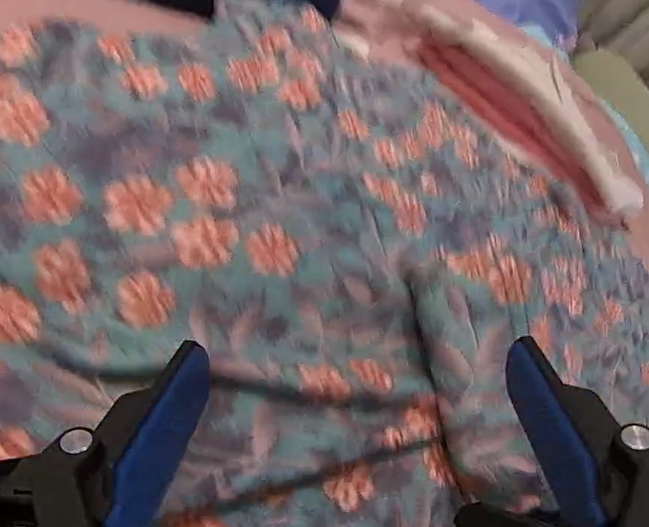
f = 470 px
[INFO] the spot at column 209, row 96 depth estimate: 17.5cm.
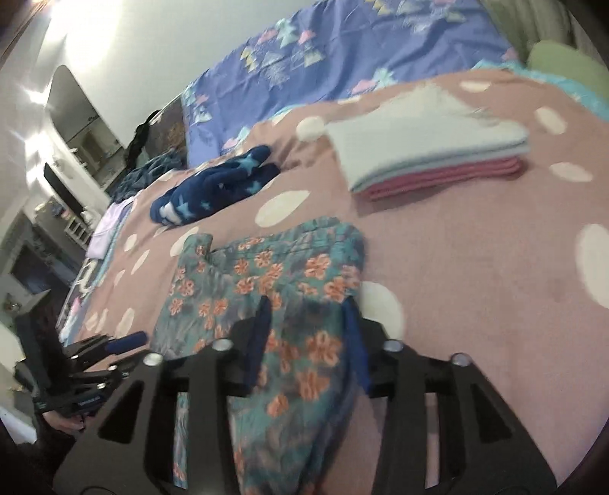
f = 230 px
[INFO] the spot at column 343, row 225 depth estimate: 18.5cm.
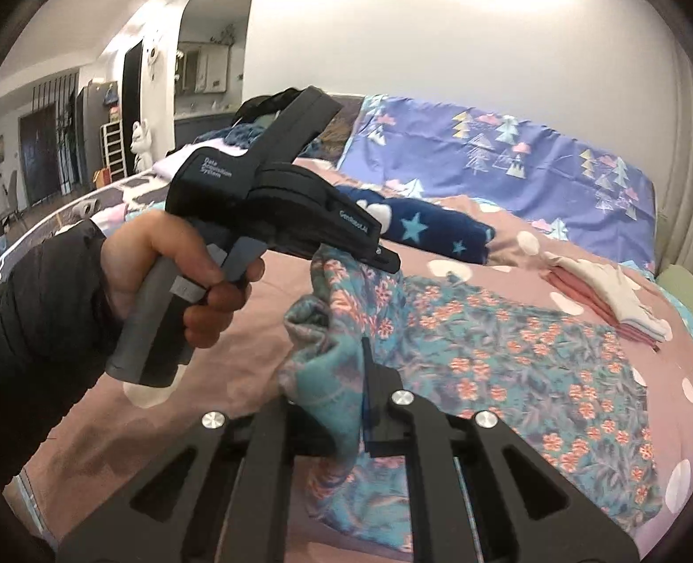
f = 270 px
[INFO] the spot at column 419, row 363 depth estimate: 22.3cm.
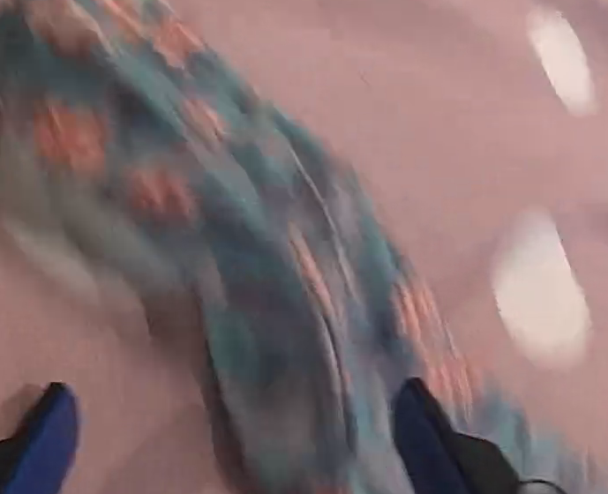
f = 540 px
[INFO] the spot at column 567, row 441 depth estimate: 21.8cm.
